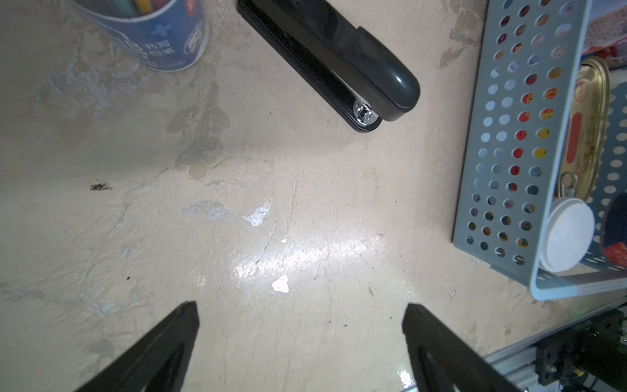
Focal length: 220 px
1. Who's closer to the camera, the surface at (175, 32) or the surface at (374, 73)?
surface at (175, 32)
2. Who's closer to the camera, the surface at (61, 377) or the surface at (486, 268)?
surface at (61, 377)
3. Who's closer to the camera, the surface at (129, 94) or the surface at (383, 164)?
surface at (129, 94)
